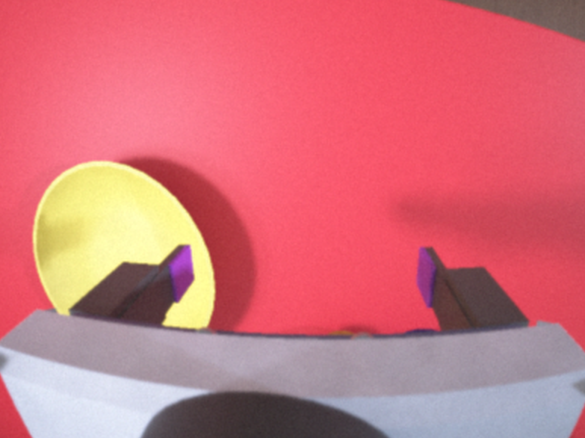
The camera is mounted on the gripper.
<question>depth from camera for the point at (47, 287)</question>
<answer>Close to 28.6cm.</answer>
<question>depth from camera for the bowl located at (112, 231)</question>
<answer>Close to 29.8cm.</answer>
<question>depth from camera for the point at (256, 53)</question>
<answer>Close to 25.4cm.</answer>
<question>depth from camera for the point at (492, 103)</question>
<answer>Close to 24.4cm.</answer>
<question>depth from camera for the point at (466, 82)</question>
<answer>Close to 24.3cm.</answer>
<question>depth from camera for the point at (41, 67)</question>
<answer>Close to 27.3cm.</answer>
